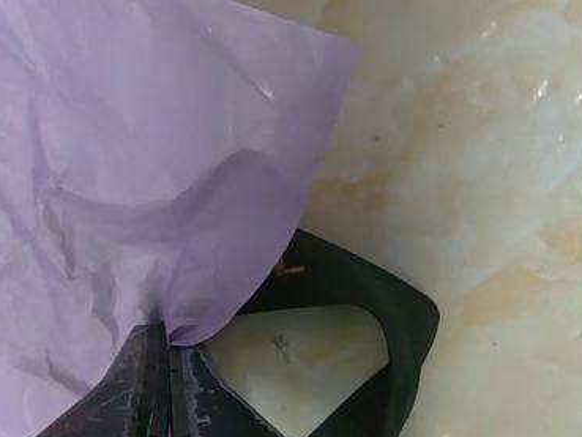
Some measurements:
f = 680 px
depth of the point at (104, 95) (cm): 13
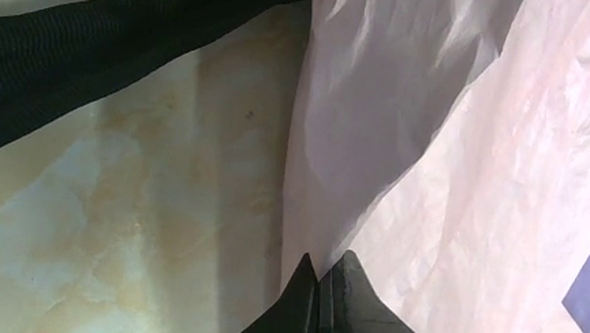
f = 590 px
depth of the point at (249, 182) (cm): 17
